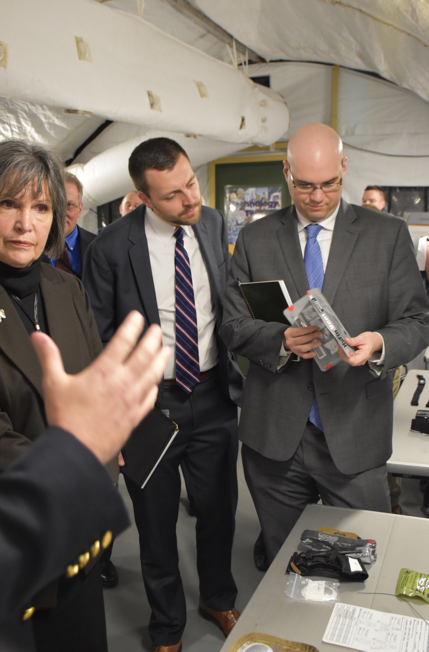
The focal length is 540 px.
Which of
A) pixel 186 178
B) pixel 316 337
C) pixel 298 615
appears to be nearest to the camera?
pixel 298 615

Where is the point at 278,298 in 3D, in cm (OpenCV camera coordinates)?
(23, -10, 191)

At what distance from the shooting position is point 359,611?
1332 mm

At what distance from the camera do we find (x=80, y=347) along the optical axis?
5.30 feet

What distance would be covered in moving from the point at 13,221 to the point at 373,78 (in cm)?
509

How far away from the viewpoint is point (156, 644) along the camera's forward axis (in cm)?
240

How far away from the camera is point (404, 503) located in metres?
3.65

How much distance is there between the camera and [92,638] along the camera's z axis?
1.51 m

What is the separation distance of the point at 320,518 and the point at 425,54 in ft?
11.2

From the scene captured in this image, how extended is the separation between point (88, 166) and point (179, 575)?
4.32 metres

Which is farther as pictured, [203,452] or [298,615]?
[203,452]

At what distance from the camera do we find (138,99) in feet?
10.7

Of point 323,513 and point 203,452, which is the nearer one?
point 323,513

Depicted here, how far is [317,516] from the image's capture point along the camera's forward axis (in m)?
1.82

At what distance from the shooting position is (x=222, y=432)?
8.14ft

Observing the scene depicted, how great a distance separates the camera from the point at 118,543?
339 centimetres

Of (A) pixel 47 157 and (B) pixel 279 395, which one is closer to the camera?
(A) pixel 47 157

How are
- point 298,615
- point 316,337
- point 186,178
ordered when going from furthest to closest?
point 186,178 > point 316,337 > point 298,615

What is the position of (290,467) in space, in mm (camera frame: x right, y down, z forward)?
(287, 536, 2045)

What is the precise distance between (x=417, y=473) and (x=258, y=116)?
3608 millimetres

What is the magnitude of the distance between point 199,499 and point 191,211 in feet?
4.32

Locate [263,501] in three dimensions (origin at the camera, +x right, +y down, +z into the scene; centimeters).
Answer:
(19, 69, 213)

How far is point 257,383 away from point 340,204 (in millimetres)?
769
